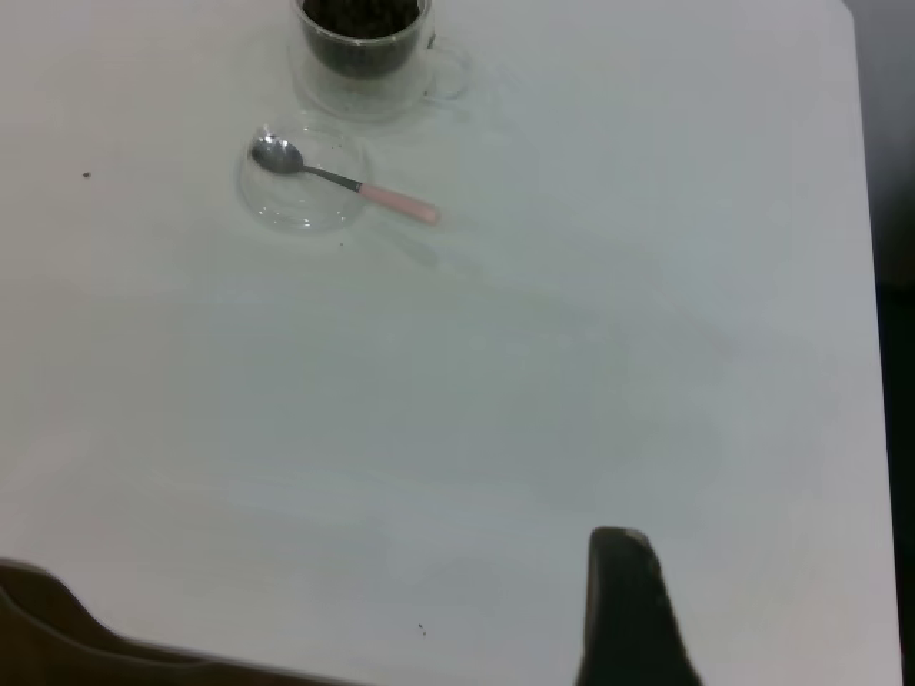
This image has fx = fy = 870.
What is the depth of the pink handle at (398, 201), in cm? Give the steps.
Physical size: about 5.5 cm
Edge pixels: (362, 187), (439, 218)
Size in pixels = sqrt((439 - 362)^2 + (218 - 187)^2) = 83 px
Depth = focal length * physical size / size in pixels = 870 * 5.5 / 83 = 57.7 cm
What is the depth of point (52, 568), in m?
0.442
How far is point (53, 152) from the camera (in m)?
0.561
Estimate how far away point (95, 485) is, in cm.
46.3
